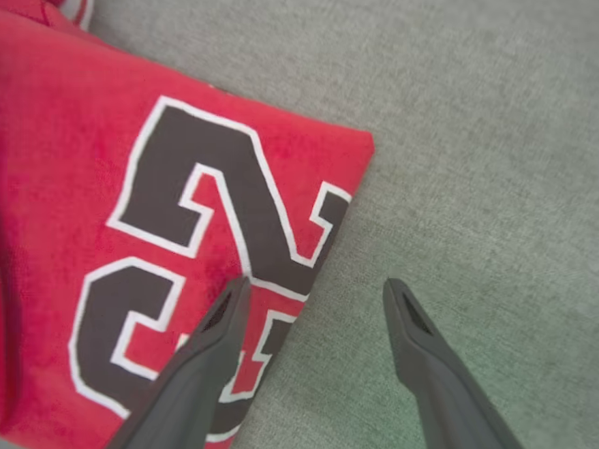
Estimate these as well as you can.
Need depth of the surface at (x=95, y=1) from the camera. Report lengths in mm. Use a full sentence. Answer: The surface at (x=95, y=1) lies at roughly 167 mm from the camera.
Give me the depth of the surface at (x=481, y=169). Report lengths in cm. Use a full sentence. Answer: The surface at (x=481, y=169) is at a depth of 12.2 cm.
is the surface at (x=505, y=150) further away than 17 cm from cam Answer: nope
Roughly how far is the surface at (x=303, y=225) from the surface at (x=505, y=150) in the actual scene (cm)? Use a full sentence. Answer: A straight line from the surface at (x=303, y=225) to the surface at (x=505, y=150) would be 8.2 cm long.
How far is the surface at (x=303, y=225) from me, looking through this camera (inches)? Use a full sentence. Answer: The surface at (x=303, y=225) lies at roughly 4.2 in from the camera.
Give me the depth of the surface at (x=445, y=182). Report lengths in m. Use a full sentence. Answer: Relative to the camera, the surface at (x=445, y=182) sits at a depth of 0.123 m.
